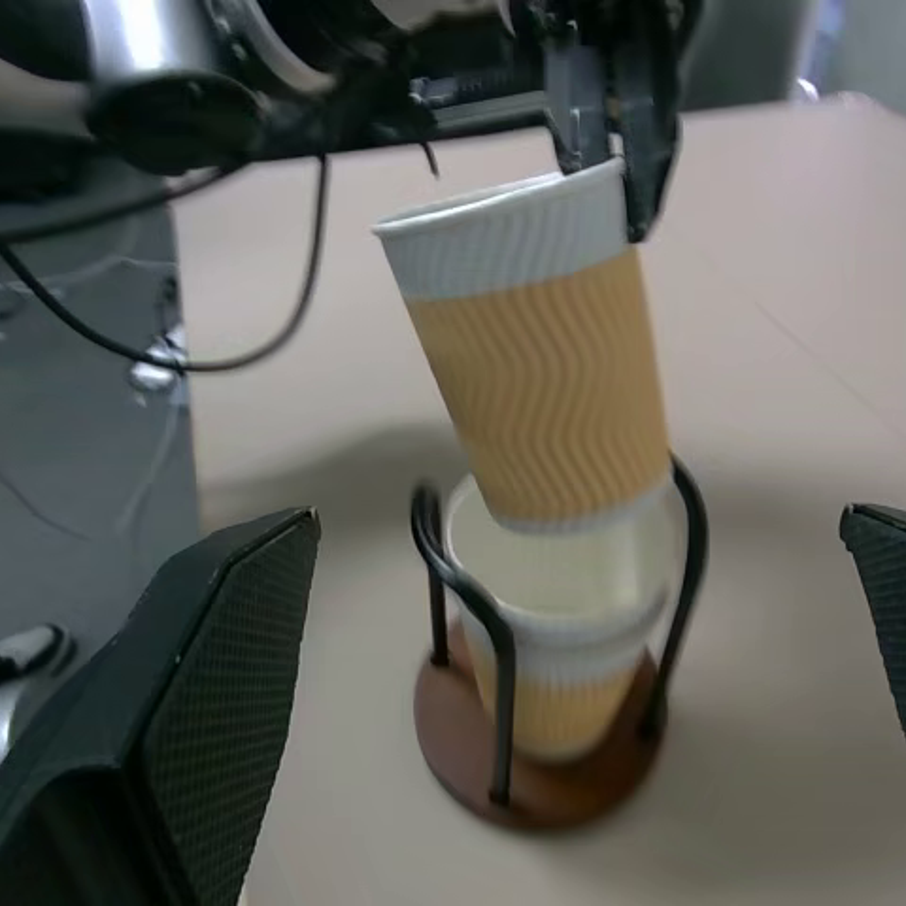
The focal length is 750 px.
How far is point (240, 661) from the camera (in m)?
0.07
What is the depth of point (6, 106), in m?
0.28
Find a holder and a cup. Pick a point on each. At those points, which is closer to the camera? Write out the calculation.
Holder: pixel (461, 740), depth ≈ 29.0 cm
Cup: pixel (520, 278), depth ≈ 16.6 cm
Comparison: 16.6 < 29.0
Closer: cup
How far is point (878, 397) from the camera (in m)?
0.46
